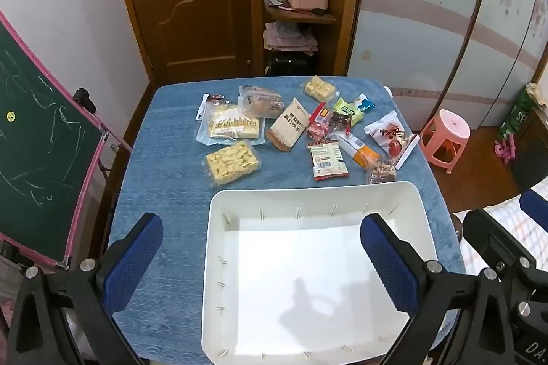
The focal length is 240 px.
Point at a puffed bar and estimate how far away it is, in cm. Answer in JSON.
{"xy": [233, 162], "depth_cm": 42.6}
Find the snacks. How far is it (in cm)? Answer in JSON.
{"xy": [289, 126], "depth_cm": 48.2}
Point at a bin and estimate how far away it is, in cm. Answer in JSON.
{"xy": [219, 271], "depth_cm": 30.3}
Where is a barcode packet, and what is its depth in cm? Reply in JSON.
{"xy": [328, 160], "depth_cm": 43.7}
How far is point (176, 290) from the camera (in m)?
0.303
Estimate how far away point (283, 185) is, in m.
0.423
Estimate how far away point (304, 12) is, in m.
0.927
